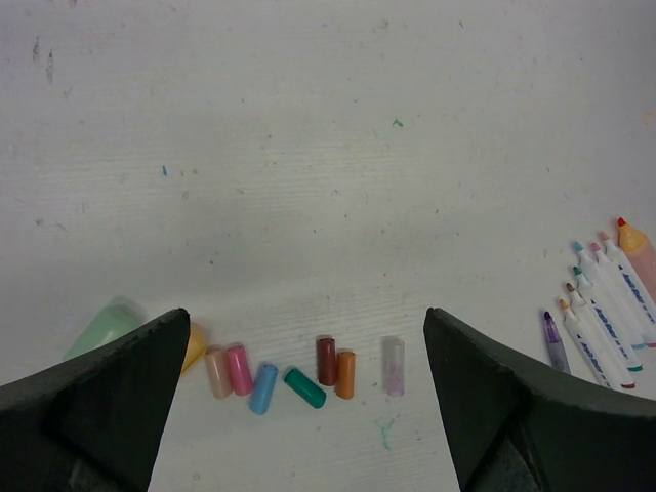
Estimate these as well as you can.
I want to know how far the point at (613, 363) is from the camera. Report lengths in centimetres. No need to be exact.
33 cm
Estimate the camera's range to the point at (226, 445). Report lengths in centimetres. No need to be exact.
27 cm
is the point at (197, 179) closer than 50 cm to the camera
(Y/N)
Y
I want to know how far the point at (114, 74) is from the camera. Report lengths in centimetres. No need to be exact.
24 cm
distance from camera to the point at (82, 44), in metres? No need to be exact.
0.23 m
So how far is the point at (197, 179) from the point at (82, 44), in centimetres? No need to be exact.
10 cm
